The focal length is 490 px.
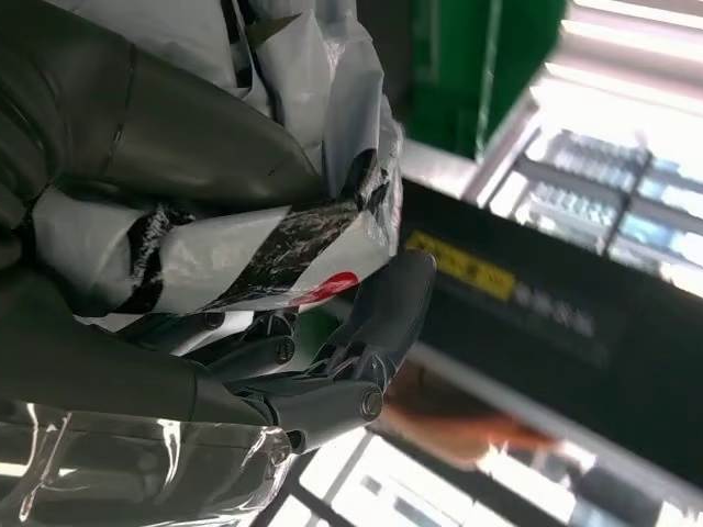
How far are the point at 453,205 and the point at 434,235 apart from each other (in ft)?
0.088

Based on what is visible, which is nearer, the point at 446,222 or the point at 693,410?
the point at 693,410

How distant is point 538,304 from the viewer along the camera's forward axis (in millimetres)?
291

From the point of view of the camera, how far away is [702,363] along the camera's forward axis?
10.00 inches

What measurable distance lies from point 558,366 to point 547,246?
0.254ft

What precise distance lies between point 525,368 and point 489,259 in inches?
2.86

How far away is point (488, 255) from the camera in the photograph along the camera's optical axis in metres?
0.316

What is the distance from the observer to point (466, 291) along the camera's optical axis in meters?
0.307

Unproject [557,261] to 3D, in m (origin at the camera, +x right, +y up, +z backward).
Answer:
(0.126, 0.001, -0.302)

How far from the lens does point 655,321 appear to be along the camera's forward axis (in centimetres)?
27.0

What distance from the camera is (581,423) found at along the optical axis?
0.256m

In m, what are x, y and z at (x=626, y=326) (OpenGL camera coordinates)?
(0.152, -0.035, -0.273)

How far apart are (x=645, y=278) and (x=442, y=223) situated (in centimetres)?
12.5

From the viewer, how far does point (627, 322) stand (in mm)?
274

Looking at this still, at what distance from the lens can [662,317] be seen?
27.0cm

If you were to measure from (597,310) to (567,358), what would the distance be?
1.36 inches

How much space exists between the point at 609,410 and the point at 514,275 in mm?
91

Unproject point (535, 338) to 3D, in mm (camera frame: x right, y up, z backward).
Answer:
(105, -43, -282)

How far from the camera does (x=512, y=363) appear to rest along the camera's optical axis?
10.95 inches
